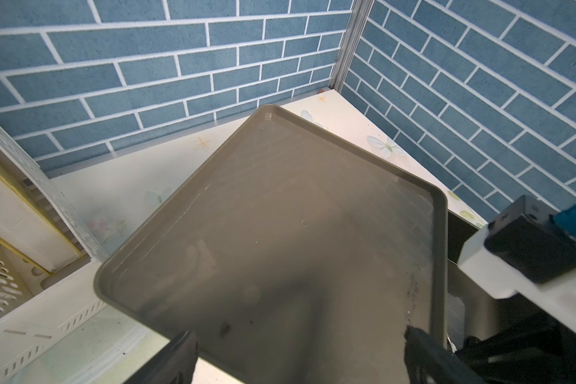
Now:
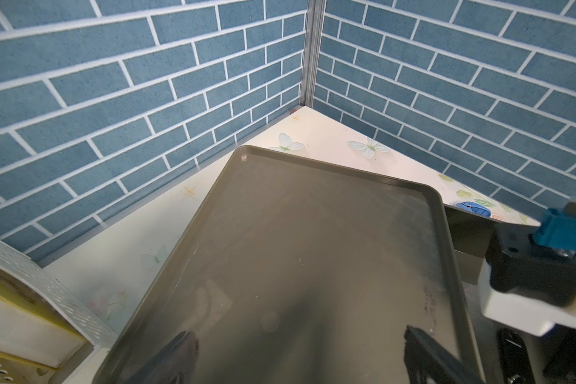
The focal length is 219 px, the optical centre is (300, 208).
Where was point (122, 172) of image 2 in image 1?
[141, 106]
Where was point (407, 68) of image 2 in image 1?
[445, 75]
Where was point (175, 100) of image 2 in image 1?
[208, 46]
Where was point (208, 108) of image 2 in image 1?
[238, 65]
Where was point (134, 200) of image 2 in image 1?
[148, 138]
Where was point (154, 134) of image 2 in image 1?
[180, 76]
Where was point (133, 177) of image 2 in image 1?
[151, 114]
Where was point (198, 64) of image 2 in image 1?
[238, 16]
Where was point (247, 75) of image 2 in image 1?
[284, 41]
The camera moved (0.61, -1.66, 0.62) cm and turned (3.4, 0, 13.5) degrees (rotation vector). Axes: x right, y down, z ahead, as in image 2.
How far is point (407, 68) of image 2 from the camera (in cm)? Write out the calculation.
In image 1: (445, 75)
Lens distortion: small, but non-square pixels can throw off triangulation
Depth by eye ≈ 52.1 cm
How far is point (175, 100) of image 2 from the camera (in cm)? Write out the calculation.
In image 1: (208, 46)
Lens distortion: small, but non-square pixels can throw off triangulation
Depth by eye ≈ 40.4 cm
